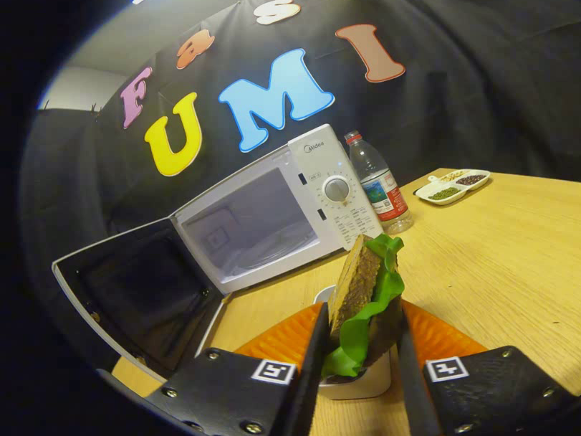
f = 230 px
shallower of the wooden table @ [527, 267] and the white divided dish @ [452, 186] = wooden table
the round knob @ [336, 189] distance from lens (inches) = 14
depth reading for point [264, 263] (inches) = 20
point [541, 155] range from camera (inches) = 15
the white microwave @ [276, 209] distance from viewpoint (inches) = 19
